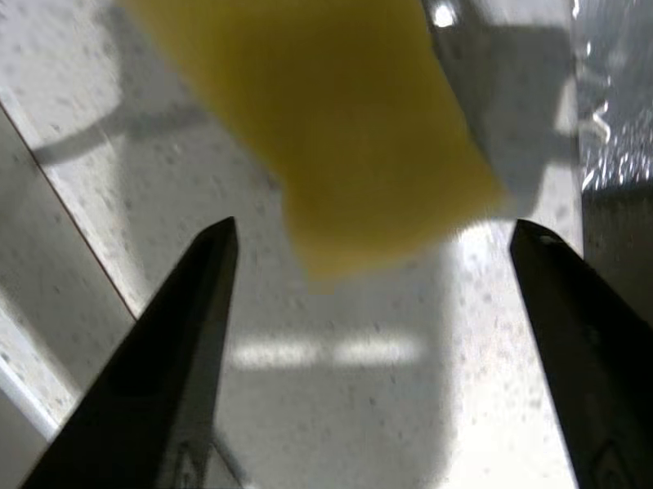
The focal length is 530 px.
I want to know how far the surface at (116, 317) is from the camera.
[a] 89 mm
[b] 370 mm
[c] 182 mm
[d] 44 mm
c
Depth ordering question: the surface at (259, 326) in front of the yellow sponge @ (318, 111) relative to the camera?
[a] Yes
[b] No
b
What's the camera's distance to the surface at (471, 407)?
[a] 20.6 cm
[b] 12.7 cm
a
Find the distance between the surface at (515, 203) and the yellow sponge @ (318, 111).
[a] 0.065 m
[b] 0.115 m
a
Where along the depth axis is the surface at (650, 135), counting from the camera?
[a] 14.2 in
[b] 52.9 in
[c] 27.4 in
a
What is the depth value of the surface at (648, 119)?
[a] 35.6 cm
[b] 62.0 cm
a
